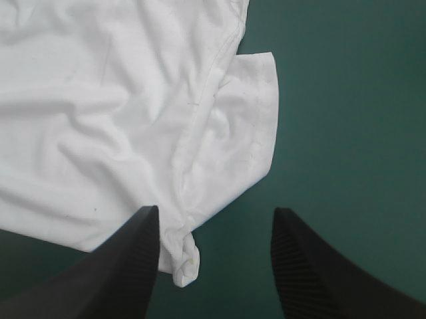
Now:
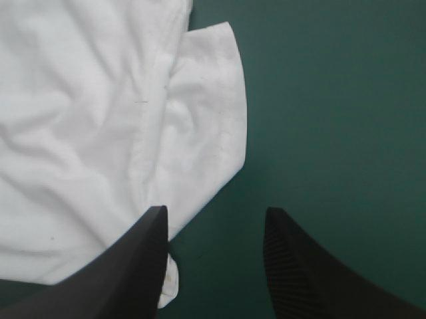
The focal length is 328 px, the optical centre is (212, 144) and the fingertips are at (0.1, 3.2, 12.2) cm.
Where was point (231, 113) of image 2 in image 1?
[263, 127]
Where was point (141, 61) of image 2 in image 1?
[198, 70]
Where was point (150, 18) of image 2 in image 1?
[211, 38]
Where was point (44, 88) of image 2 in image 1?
[111, 81]
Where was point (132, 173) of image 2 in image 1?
[176, 162]
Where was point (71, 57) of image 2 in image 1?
[138, 59]
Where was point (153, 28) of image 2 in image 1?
[212, 46]
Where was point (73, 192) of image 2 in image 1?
[121, 172]
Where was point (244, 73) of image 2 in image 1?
[279, 96]
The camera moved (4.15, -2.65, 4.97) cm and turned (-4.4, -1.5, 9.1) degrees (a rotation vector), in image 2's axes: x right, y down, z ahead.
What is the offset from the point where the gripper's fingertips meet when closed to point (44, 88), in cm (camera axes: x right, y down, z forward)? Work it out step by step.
Match in image 1: (111, 81)
Lens distortion: small
Without the rotation = (111, 81) rotated by (4.4, 1.5, -9.1) degrees = (108, 72)
Disparity in x = 108 - 44 = 64 px
Pixels from centre = 108 - 212 = -104 px
Depth = (focal length * move right - pixels from centre * move ahead) / disparity = (328 * 4.15 - (-104) * 4.97) / 64 = (1361.2 - (-516.88)) / 64 = 1878.08 / 64 = 29.3 cm
Right of the camera: about -14.8 cm
Down from the camera: about -5.0 cm
Offset = (right, down, depth) - fingertips = (-14.8, -5.0, 29.3) - (0.1, 3.2, 12.2) = (-14.9, -8.2, 17.1) cm
Between the fingers? no
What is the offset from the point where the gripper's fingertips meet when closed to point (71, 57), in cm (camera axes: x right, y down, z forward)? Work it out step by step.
Match in image 1: (138, 59)
Lens distortion: small
Without the rotation = (138, 59) rotated by (4.4, 1.5, -9.1) degrees = (131, 45)
Disparity in x = 131 - 71 = 60 px
Pixels from centre = 131 - 212 = -81 px
Depth = (focal length * move right - pixels from centre * move ahead) / disparity = (328 * 4.15 - (-81) * 4.97) / 60 = (1361.2 - (-402.57)) / 60 = 1763.77 / 60 = 29.4 cm
Right of the camera: about -12.4 cm
Down from the camera: about -7.7 cm
Offset = (right, down, depth) - fingertips = (-12.4, -7.7, 29.4) - (0.1, 3.2, 12.2) = (-12.5, -10.9, 17.2) cm
Between the fingers? no
